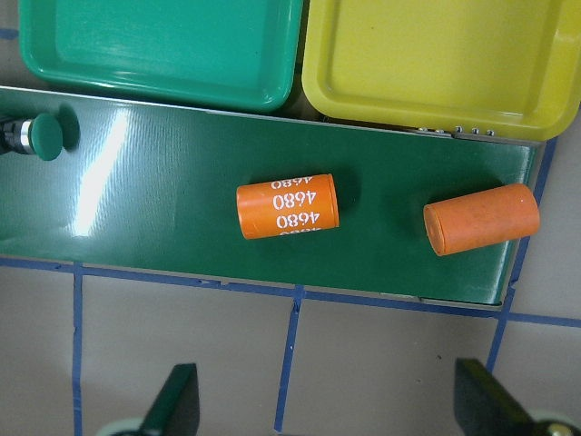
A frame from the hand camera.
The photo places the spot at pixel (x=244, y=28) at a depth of 404 mm.
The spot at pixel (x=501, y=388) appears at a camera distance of 122 mm.
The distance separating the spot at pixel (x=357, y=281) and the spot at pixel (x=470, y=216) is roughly 116 mm.
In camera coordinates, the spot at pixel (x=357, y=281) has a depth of 398 mm.
